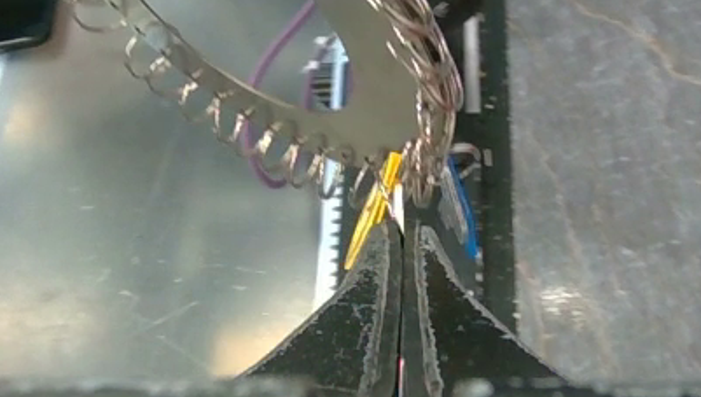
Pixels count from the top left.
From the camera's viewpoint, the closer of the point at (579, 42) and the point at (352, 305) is the point at (352, 305).
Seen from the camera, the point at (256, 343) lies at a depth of 0.596 m.
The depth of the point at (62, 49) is 0.757 m.
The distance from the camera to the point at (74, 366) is 0.623 m.
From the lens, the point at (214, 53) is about 0.715 m away.
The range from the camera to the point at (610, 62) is 0.623 m.
